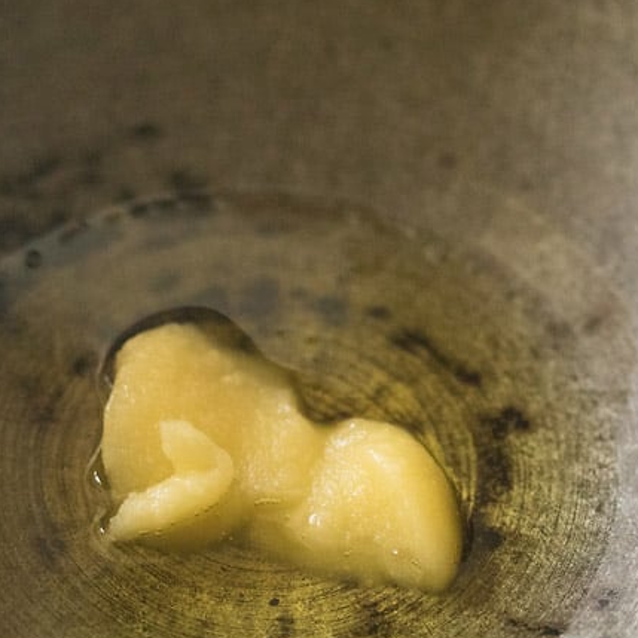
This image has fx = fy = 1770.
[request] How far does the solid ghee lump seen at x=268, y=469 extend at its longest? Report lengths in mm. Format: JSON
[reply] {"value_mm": 50}
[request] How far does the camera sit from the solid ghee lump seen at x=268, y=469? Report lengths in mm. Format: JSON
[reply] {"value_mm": 234}
